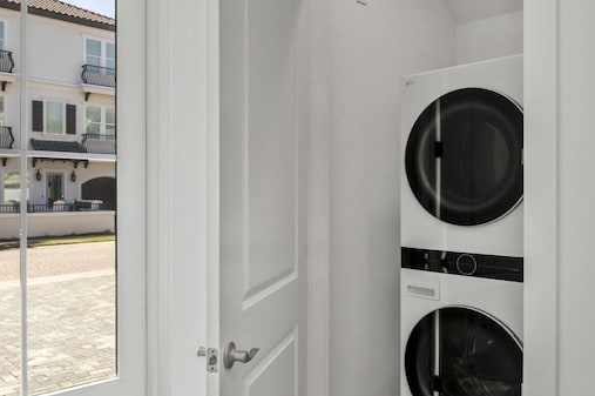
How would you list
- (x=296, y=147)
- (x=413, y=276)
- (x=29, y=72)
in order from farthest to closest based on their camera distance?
(x=413, y=276), (x=296, y=147), (x=29, y=72)

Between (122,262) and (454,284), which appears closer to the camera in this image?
(122,262)

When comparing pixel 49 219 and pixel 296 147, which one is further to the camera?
pixel 296 147

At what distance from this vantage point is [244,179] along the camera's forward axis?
1.16m

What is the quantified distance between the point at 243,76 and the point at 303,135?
0.64 metres

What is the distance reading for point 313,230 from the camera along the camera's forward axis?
189 centimetres

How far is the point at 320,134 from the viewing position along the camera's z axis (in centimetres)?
190

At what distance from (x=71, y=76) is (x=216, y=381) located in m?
0.89

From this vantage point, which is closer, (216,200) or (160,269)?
(216,200)

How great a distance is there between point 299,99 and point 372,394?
146 cm

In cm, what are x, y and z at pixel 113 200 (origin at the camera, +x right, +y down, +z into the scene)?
(-52, 1, 134)

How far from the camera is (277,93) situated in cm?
140

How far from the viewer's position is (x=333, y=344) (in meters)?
2.09

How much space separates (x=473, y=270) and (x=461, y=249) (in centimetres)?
9

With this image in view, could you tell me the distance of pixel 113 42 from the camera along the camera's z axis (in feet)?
4.38

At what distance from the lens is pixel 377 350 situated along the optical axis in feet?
7.66

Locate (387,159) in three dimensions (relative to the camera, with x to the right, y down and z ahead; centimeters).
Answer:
(45, -19, 241)

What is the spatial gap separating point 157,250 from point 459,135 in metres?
1.19

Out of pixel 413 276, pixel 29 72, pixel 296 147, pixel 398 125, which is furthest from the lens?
pixel 398 125

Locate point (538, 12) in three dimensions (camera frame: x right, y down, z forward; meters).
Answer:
(0.51, -0.39, 1.03)

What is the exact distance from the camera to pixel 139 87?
1361mm

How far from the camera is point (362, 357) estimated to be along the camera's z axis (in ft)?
7.37

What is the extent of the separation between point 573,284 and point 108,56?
1279 millimetres
